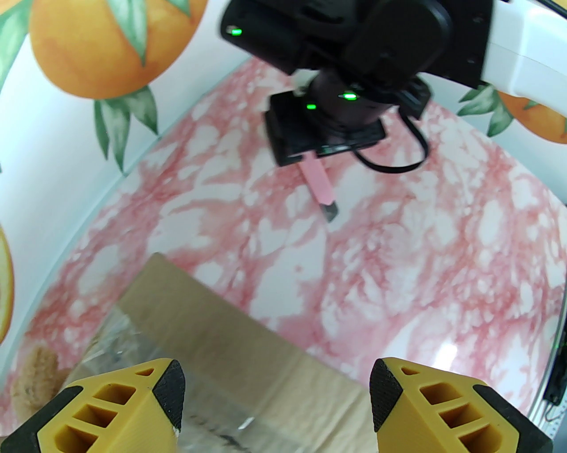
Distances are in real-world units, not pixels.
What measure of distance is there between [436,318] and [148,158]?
1.435ft

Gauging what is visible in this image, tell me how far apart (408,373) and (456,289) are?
0.305 meters

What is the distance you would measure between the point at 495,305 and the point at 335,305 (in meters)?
0.231

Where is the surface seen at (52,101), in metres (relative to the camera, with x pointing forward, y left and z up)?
(0.232, 0.247, 0.141)

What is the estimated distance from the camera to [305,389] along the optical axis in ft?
0.454

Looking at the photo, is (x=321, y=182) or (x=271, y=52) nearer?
(x=271, y=52)

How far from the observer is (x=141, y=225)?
0.355 meters

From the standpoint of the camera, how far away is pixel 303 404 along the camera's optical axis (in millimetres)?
135

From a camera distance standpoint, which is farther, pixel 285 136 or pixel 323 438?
pixel 285 136

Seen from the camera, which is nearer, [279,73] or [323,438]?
[323,438]

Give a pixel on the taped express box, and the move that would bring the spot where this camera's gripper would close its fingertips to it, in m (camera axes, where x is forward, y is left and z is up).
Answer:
(231, 346), offset (0.055, 0.018, -0.016)

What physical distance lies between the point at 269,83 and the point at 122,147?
254 mm

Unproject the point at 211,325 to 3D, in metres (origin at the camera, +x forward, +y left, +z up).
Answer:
(0.151, 0.034, -0.052)

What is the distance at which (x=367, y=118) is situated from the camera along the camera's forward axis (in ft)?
0.587

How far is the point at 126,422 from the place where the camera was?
0.051 meters

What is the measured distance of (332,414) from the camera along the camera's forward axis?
0.132m

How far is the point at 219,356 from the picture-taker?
0.144 meters

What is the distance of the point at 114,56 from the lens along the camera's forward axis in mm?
271
